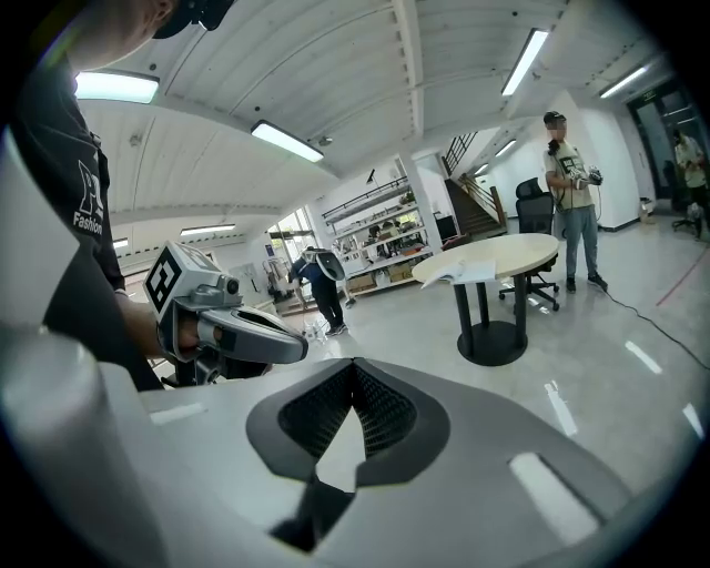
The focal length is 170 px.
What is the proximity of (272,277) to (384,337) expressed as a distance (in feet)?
16.048

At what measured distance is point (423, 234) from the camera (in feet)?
17.340

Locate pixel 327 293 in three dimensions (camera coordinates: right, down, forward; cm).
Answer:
(-39.2, 18.6, 229.3)

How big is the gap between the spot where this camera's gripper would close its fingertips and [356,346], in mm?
1913

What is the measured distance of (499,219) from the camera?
3.992m

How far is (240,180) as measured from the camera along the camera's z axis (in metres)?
2.309

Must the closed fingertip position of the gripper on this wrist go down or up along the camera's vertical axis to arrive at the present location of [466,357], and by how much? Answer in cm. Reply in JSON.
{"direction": "down", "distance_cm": 53.8}

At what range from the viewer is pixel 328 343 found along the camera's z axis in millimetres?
2193

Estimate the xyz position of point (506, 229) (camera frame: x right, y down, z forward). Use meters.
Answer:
(4.472, -1.517, 3.896)

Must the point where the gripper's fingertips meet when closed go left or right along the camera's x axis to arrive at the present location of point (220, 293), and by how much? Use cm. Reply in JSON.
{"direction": "left", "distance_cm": 14.3}

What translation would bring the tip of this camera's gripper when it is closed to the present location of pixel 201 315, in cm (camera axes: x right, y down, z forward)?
(-13.9, -1.9, 1.7)

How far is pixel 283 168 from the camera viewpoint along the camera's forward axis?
100.73 inches

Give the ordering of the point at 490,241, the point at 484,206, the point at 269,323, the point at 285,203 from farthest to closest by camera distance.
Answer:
the point at 484,206 > the point at 285,203 > the point at 490,241 > the point at 269,323

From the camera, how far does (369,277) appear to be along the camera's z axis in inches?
132.92

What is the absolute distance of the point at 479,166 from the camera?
4735 millimetres

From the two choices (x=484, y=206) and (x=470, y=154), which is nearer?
(x=470, y=154)

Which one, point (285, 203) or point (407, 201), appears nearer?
point (407, 201)

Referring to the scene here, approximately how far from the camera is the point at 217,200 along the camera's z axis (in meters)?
2.487

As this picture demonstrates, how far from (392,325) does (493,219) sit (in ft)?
17.905

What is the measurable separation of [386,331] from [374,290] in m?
1.541

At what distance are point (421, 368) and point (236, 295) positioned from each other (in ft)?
4.536

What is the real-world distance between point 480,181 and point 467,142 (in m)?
1.781

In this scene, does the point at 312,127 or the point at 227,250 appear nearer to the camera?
the point at 312,127

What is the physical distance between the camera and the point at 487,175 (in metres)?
4.848

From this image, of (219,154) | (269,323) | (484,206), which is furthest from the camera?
(484,206)

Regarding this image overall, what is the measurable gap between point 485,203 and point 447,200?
6.758ft

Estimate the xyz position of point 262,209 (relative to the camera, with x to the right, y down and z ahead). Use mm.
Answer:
(-2340, -1771, 3692)
